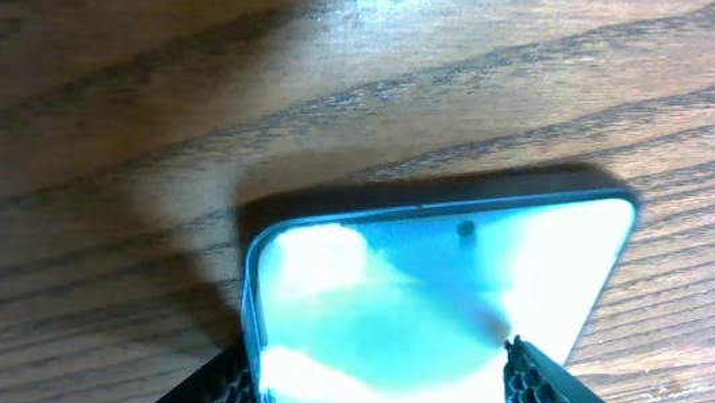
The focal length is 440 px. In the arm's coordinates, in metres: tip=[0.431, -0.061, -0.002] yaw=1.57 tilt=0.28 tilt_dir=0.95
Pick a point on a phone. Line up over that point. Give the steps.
Phone: pixel (403, 272)
Spot straight below the gripper: (362, 363)
Error right in the image ≈ 0.008 m
Error up in the image ≈ 0.025 m
Image right, in the arm's axes = (cos(yaw), sin(yaw)) = (cos(1.57), sin(1.57)) = (0.001, 1.000)
Image up, in the arm's axes = (-sin(yaw), cos(yaw)) = (-1.000, 0.001)
Move = error right * image right + error up * image up = 0.008 * (0.001, 1.000) + 0.025 * (-1.000, 0.001) = (-0.025, 0.008) m
Goal = tip + move = (0.431, -0.061) + (-0.025, 0.008) = (0.406, -0.053) m
Distance to move = sqrt((-0.025)^2 + 0.008^2) = 0.026 m
Lined up to begin with (within 0.02 m)? 0.026 >= 0.02, so no
